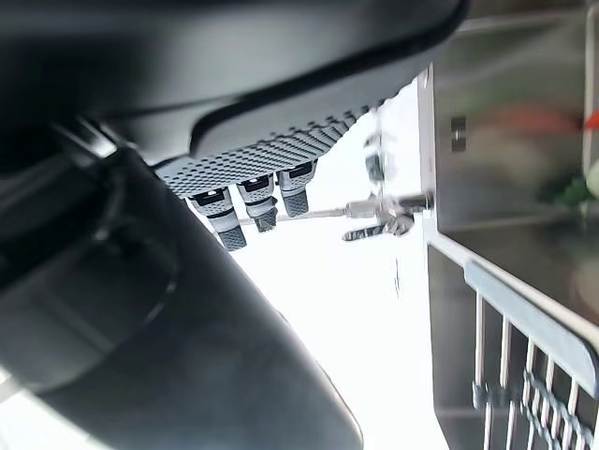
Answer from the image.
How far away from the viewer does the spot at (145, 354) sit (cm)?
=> I'd say 5.8 cm.
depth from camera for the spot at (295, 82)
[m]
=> Maybe 0.068 m.
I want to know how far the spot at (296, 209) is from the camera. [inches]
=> Approximately 7.3 in.
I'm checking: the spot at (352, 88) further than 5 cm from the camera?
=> yes
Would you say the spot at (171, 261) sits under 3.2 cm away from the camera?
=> no
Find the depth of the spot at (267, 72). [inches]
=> Looks like 2.5 in.
